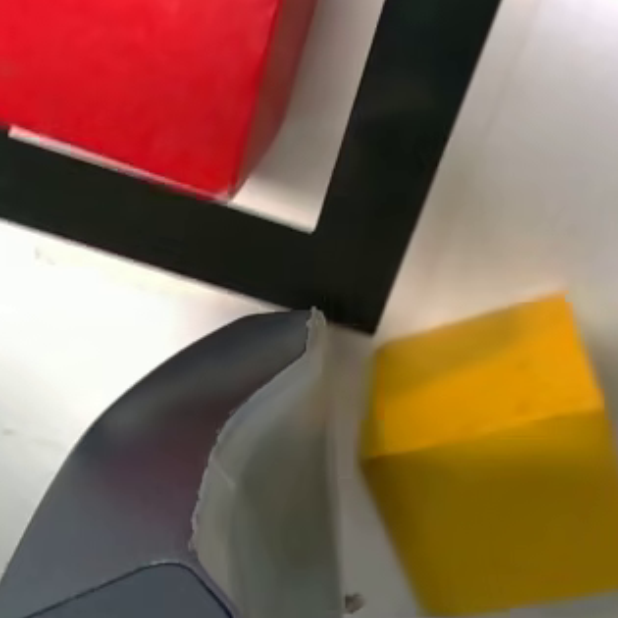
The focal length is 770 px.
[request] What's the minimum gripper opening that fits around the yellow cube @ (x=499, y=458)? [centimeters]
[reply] 3.9 centimeters
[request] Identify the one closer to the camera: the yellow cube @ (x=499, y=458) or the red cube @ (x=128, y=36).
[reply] the red cube
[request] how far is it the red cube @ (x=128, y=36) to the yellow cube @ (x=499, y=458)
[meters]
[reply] 0.082 meters
